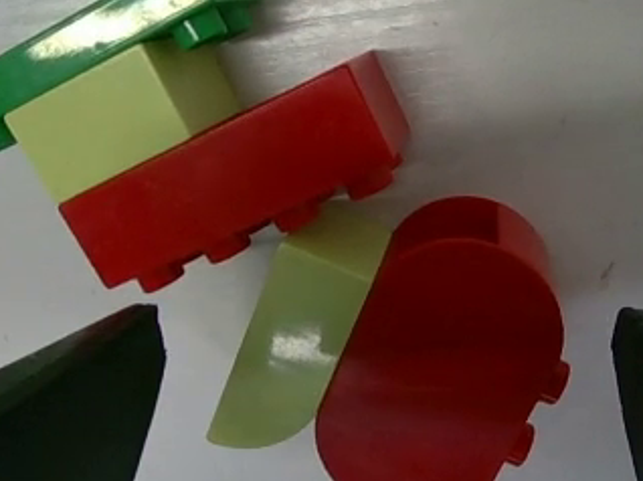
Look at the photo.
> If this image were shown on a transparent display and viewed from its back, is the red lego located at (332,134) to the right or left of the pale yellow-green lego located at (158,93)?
Left
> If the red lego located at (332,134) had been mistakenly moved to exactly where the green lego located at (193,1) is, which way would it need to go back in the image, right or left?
Right
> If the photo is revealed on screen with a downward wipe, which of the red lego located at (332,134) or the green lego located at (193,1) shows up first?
The green lego
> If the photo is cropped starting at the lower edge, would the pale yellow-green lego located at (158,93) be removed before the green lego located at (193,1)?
Yes
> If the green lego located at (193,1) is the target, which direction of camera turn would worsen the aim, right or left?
Right
